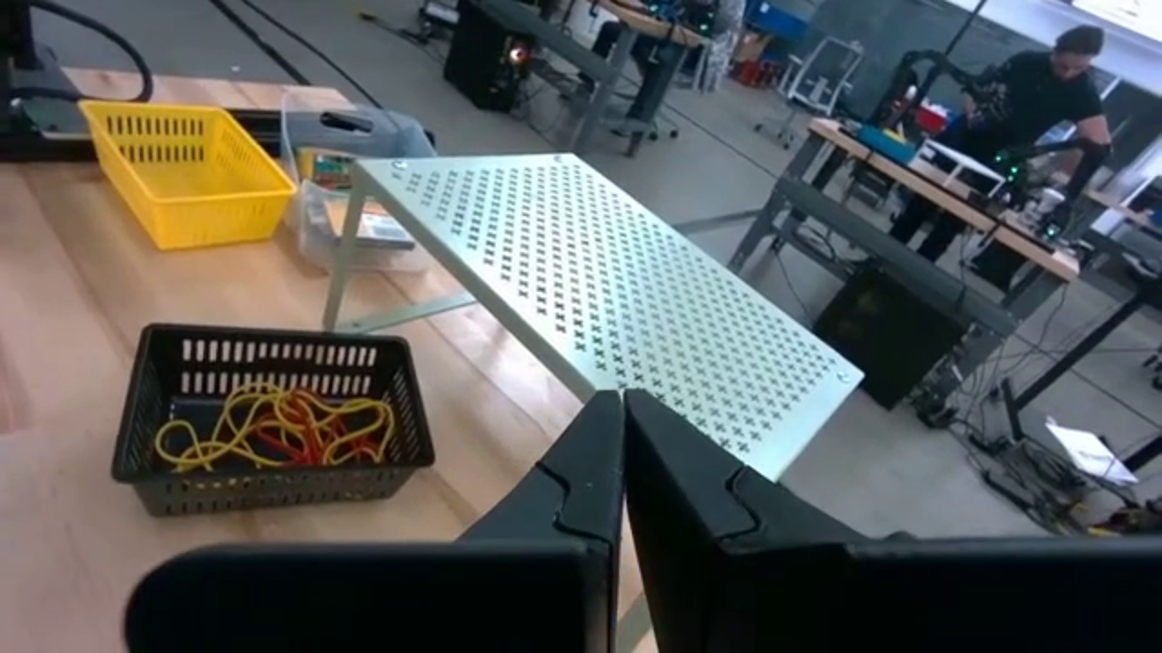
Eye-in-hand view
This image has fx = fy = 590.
**To pick up the black basket @ <195, 361>, how wide is it across? Tell me briefly.**
Maybe 109 millimeters.

**Which is closer: the black basket @ <195, 361>, the yellow basket @ <171, 144>? Tell me briefly.**
The black basket, by the look of it.

